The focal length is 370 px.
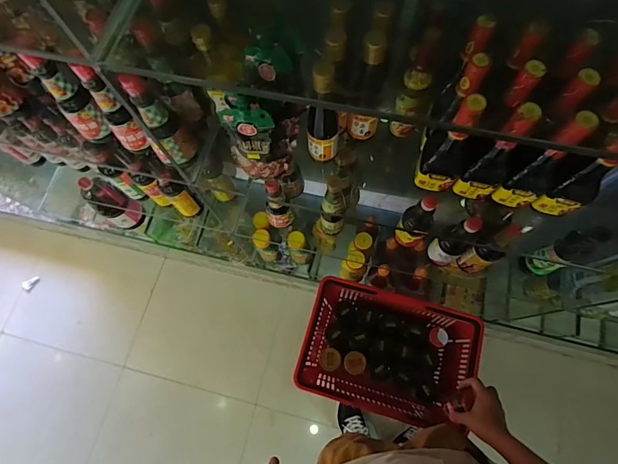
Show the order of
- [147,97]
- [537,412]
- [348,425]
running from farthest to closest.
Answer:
1. [537,412]
2. [348,425]
3. [147,97]

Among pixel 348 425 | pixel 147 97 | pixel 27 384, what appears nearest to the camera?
pixel 147 97

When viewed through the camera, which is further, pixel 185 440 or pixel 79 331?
pixel 79 331

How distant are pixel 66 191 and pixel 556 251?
5.733 ft

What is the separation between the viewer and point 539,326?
56.12 inches

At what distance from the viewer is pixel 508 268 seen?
1.283m

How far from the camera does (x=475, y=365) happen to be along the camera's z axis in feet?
3.402

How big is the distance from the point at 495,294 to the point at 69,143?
1480 mm

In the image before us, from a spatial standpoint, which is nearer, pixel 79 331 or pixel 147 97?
pixel 147 97

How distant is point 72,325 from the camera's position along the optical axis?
180.5cm

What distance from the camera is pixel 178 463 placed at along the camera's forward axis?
1.565 metres

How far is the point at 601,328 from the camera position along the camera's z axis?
4.690ft

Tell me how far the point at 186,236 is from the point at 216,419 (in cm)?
81.2

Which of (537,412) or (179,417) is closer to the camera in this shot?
(179,417)

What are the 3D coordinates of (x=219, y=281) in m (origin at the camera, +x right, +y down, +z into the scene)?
(-0.428, 0.236, 1.768)

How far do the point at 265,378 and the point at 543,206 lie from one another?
135.4cm

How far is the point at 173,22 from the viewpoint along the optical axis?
618 mm

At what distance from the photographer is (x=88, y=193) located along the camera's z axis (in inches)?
46.76

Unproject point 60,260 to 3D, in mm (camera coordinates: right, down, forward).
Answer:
(-1323, 151, 1954)

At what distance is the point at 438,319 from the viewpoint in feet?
3.764

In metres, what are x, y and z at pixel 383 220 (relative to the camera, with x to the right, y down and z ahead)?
(0.273, -0.044, 1.351)

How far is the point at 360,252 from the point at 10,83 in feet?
3.020

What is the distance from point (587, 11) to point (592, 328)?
1327 millimetres
